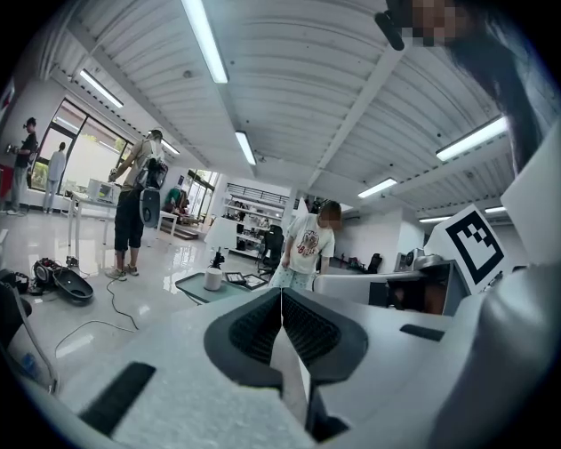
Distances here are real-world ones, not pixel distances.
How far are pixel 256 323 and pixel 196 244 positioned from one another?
14.553ft

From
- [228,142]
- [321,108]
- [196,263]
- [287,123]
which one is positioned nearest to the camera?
[321,108]

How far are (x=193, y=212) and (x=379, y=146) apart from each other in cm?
598.3

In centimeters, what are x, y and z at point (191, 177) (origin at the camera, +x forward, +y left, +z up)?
(465.6, 356.6, 188.8)

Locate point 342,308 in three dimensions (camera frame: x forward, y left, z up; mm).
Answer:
(68, -37, -51)

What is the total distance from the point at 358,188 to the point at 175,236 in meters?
5.78

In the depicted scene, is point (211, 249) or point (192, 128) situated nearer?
point (192, 128)

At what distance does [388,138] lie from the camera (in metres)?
1.60

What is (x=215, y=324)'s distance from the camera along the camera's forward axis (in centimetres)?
5.5

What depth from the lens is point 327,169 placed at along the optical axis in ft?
10.28

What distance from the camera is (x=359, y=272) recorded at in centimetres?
456.3

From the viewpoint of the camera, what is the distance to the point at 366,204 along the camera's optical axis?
4244 millimetres

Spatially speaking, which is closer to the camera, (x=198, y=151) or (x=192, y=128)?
(x=192, y=128)

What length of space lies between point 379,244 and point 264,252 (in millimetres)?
4250

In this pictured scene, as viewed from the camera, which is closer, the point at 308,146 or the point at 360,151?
the point at 360,151

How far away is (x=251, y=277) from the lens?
0.89 meters

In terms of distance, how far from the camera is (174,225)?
286.2cm

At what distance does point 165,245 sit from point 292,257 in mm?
3121

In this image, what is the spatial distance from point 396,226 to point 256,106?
5.18 meters

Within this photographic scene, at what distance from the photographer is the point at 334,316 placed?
0.203ft

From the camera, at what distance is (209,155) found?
3.68m

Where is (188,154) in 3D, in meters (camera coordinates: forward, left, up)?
(3.569, 3.010, 2.285)

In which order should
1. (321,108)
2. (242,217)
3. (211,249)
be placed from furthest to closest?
(242,217)
(211,249)
(321,108)
